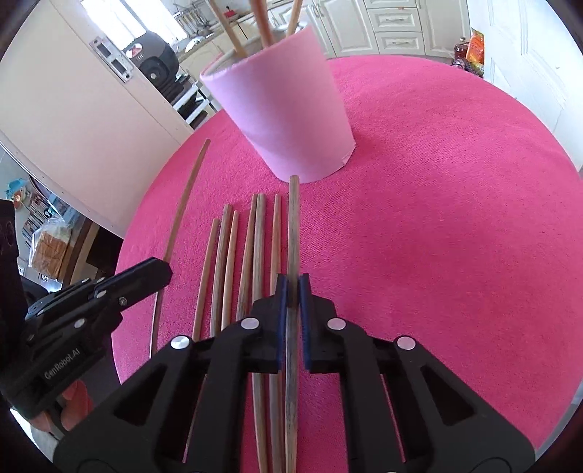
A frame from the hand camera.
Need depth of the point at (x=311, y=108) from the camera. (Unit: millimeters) 133 millimetres, roughly.
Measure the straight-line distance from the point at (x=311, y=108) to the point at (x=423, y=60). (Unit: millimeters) Straight line: 235 millimetres.
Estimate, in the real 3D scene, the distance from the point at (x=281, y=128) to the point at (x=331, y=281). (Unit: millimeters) Best guess: 104 millimetres.
